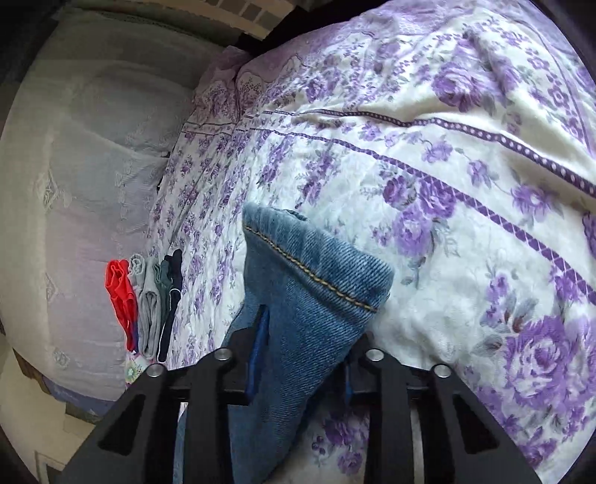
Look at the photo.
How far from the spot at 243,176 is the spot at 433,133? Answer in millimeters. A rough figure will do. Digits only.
273
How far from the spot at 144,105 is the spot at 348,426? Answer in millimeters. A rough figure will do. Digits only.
878
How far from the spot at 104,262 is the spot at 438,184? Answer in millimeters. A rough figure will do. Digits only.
1058
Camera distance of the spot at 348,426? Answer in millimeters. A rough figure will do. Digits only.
85
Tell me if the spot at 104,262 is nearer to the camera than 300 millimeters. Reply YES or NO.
NO
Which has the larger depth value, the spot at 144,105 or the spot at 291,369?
spot at 144,105
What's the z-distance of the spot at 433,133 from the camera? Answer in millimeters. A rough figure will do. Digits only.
94
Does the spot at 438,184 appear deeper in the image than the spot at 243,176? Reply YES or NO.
NO
